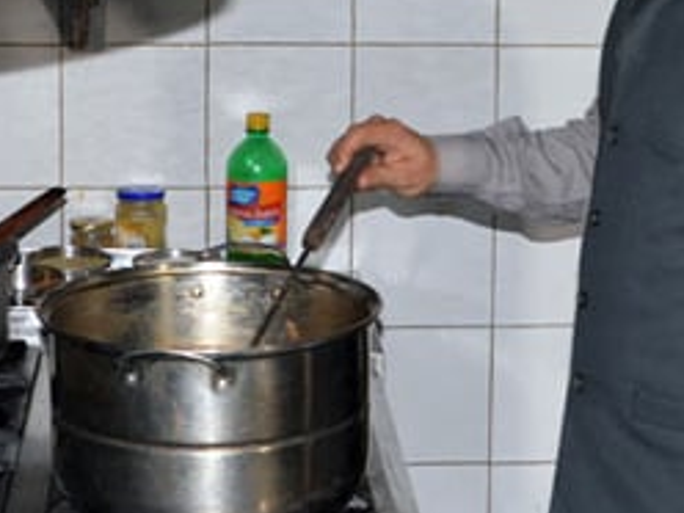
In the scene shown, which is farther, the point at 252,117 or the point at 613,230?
the point at 252,117

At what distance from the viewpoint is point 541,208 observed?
2316mm

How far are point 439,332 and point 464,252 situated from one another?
0.40 feet

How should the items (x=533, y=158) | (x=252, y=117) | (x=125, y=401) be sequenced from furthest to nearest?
(x=252, y=117)
(x=533, y=158)
(x=125, y=401)

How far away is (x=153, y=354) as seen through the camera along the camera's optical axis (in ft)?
5.79

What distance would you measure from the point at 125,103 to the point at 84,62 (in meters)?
0.08

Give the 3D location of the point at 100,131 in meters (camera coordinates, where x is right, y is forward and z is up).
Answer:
(-0.34, 2.86, 0.17)

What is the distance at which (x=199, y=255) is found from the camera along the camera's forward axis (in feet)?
8.46

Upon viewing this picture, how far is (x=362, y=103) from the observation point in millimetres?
2886

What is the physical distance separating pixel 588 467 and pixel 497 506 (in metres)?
1.10

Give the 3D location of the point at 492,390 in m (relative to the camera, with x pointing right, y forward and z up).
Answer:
(0.22, 3.04, -0.19)

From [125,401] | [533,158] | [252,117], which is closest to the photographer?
[125,401]

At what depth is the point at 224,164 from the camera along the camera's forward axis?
2881 millimetres

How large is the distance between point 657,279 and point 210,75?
111 cm

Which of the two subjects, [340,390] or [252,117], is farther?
[252,117]

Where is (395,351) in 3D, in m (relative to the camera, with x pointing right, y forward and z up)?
(0.08, 3.00, -0.14)

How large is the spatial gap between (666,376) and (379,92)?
1077 millimetres

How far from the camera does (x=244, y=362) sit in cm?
179

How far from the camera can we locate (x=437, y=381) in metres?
3.03

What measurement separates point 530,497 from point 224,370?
137 centimetres

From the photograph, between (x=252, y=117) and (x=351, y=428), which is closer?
(x=351, y=428)

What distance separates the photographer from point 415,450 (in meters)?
3.05

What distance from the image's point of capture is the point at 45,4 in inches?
111
